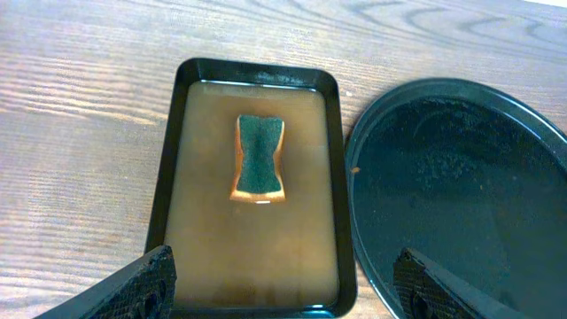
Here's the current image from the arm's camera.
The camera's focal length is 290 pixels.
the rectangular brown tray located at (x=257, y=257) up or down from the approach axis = down
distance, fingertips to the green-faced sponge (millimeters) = 211
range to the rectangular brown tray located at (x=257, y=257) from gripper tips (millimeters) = 204
